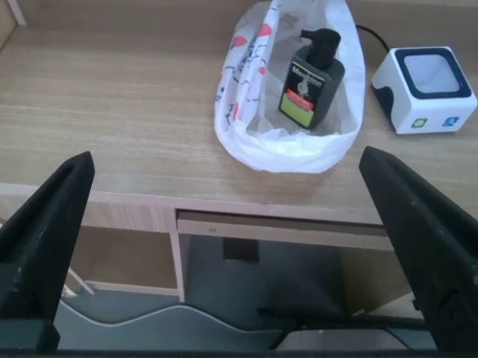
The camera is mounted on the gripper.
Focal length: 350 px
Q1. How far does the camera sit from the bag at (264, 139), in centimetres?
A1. 38.1 centimetres.

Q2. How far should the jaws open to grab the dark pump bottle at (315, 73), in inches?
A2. My estimate is 2.3 inches.

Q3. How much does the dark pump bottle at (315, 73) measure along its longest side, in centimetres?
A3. Looks like 12.6 centimetres.

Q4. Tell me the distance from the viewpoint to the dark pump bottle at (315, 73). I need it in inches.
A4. 16.0 inches, roughly.

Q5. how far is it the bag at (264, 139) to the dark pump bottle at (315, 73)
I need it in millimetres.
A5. About 107 millimetres.

